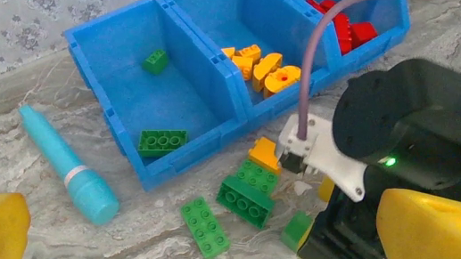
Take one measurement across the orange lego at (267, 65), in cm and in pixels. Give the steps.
Physical span ≈ 6.5 cm
Endpoints: (252, 86), (277, 53)
Span in the image = √((277 − 252)² + (86 − 53)²) = 41 px
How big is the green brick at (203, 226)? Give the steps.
Physical span ≈ 6.5 cm
Endpoints: (190, 202), (219, 253)
Span in the image = √((219 − 190)² + (253 − 202)²) = 59 px
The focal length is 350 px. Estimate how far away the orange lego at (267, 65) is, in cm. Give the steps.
Depth = focal length × physical span ÷ span in the image = 350 × 6.5 ÷ 41 = 55.5 cm
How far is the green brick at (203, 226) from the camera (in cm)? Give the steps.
Depth = focal length × physical span ÷ span in the image = 350 × 6.5 ÷ 59 = 38.6 cm
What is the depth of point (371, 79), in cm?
21.3
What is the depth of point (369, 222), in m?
0.267
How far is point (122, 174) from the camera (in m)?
0.468
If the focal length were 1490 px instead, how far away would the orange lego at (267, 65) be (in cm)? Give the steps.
Depth = focal length × physical span ÷ span in the image = 1490 × 6.5 ÷ 41 = 236.2 cm
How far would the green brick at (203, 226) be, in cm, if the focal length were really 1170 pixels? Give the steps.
Depth = focal length × physical span ÷ span in the image = 1170 × 6.5 ÷ 59 = 128.9 cm
